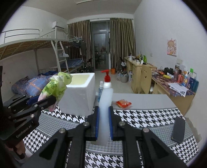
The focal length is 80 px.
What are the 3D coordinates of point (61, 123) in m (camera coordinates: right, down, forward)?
(-0.200, 0.166, 0.309)

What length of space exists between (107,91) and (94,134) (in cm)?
9.4

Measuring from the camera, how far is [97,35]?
10.797 ft

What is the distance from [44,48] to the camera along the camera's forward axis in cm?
199.2

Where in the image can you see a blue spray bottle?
(100, 89)

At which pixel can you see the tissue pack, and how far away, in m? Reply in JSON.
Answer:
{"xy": [58, 86], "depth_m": 0.133}

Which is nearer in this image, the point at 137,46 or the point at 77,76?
the point at 77,76

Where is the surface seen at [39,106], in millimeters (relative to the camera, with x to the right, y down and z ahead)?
(-111, 32, 101)

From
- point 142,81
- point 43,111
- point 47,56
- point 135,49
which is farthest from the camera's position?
point 135,49

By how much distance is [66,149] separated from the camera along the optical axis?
0.174 ft

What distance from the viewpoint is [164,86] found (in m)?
0.623

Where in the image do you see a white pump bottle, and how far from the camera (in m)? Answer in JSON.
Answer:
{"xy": [105, 98], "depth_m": 0.138}

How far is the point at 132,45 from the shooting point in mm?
3129

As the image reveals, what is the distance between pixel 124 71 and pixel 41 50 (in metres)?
3.069

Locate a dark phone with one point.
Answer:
(178, 129)

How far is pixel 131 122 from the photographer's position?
31.7cm

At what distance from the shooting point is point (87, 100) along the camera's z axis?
31.3 centimetres

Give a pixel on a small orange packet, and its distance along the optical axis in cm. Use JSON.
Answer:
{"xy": [123, 103], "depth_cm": 40.5}

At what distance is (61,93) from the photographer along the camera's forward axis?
0.146 m

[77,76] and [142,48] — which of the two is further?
[142,48]

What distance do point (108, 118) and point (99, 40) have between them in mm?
4068

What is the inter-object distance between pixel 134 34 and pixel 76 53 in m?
3.000

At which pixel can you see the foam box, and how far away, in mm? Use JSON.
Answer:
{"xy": [79, 93], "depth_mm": 297}
